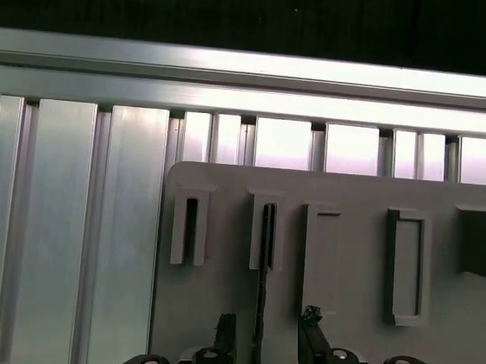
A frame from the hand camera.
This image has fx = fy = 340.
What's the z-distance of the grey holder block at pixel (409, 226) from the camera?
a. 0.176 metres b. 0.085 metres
a.
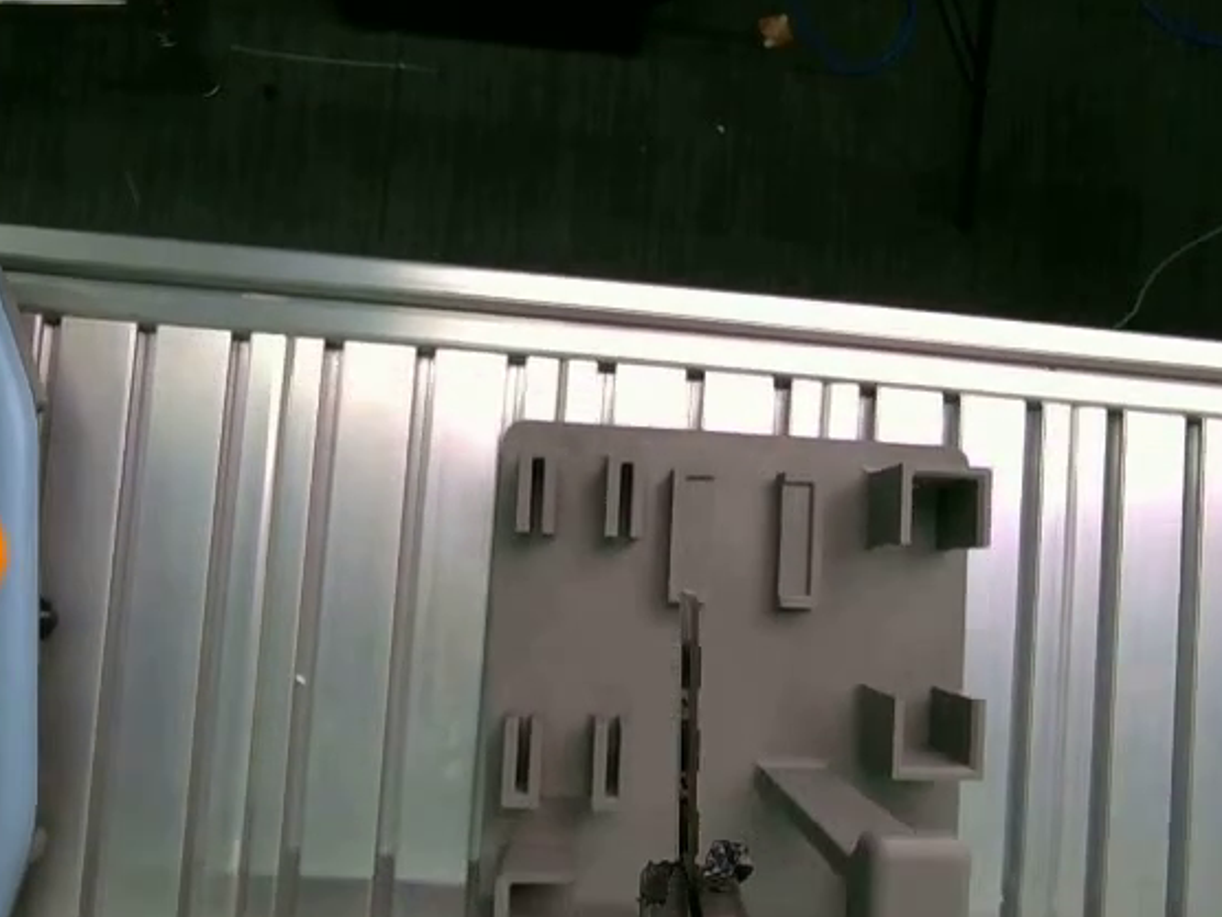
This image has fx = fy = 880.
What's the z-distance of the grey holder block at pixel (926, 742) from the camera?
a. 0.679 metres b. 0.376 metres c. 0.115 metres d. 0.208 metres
b.
